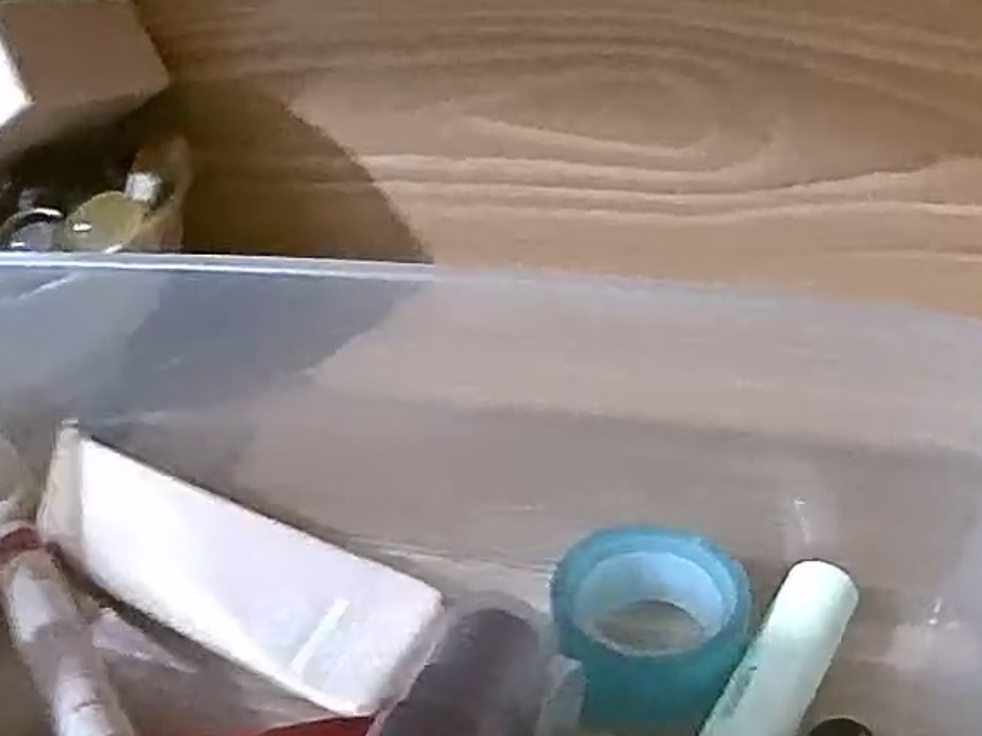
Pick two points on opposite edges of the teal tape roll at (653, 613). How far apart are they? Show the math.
Actual size ≈ 4.1 cm
Opposite edges: (652, 527), (652, 728)
Size in the image = 728 - 527 = 201 px
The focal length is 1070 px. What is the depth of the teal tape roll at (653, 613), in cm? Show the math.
Distance = focal length * actual size / size in the image = 1070 * 4.1 / 201 = 21.8 cm
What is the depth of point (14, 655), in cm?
22.3
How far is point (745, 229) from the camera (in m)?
0.290
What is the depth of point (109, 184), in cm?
27.6
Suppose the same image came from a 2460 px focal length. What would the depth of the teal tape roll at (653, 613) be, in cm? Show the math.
Distance = focal length * actual size / size in the image = 2460 * 4.1 / 201 = 50.2 cm
